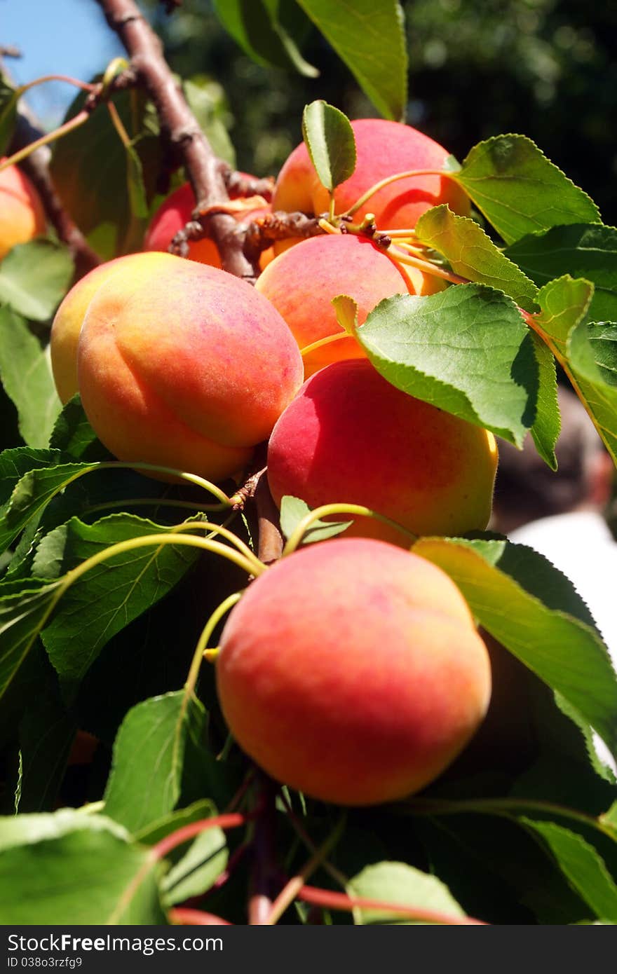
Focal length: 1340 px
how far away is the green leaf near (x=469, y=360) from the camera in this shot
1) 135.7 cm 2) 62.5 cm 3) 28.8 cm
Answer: 3)
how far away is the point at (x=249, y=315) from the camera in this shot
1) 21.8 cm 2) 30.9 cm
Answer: 2)
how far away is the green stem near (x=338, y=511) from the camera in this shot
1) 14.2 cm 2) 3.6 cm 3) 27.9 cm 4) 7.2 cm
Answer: 3)
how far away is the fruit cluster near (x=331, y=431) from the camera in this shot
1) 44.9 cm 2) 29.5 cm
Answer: 2)
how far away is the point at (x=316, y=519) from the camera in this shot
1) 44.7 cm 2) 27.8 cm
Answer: 2)
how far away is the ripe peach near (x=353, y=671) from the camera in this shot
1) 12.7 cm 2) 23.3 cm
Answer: 2)
